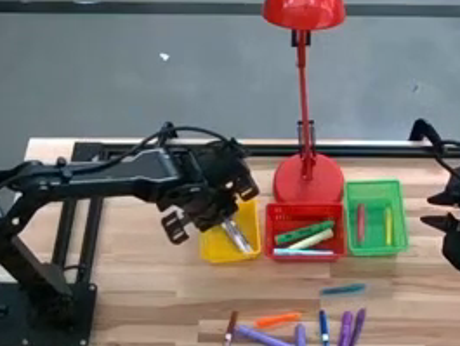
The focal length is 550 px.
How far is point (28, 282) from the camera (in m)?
0.850
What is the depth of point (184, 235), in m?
0.977
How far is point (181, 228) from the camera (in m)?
0.972
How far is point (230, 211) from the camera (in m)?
0.991
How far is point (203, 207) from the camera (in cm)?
91.7
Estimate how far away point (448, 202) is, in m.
0.865
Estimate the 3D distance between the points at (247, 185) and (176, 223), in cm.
14.4
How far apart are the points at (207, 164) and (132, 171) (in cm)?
12.1
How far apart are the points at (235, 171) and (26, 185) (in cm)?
30.4
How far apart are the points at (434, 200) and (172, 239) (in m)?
0.452
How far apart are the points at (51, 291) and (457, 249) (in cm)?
63.4
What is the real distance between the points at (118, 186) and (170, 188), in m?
0.073
